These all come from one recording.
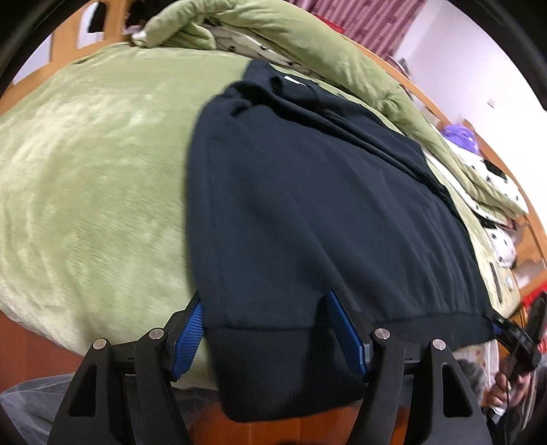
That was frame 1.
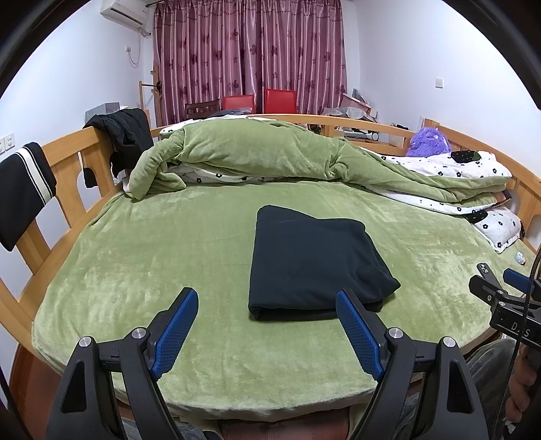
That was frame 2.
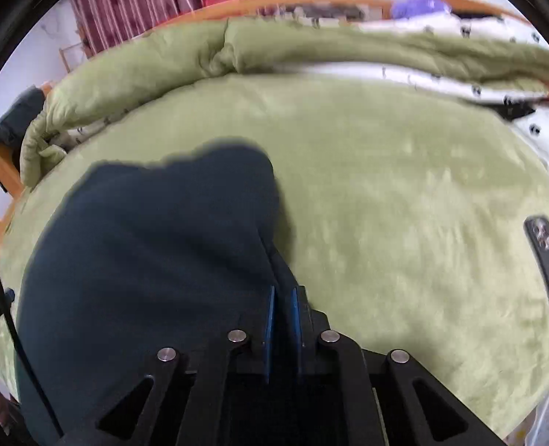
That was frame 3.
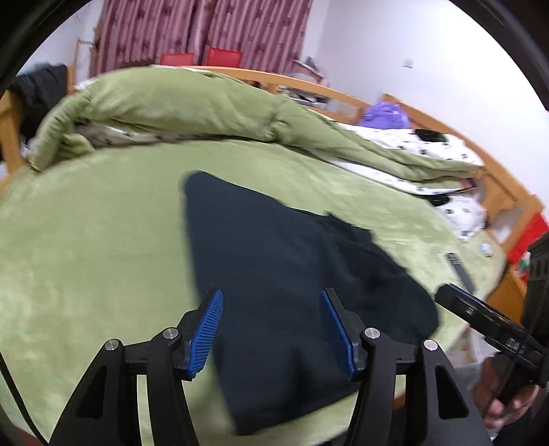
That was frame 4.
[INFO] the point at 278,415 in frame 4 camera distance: 0.16 m.
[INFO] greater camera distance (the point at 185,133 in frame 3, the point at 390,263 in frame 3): The point at 185,133 in frame 3.
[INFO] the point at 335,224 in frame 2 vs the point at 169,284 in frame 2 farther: The point at 335,224 in frame 2.
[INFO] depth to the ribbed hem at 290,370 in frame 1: 0.09 m.
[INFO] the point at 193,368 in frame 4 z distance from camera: 0.06 m.
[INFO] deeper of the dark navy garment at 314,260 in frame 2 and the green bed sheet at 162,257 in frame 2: The green bed sheet.
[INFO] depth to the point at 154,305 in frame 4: 0.23 m.
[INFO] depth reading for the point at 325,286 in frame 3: 0.13 m.
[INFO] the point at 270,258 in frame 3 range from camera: 0.14 m.
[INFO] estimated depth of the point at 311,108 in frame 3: 0.28 m.
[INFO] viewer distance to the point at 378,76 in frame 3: 0.34 m.
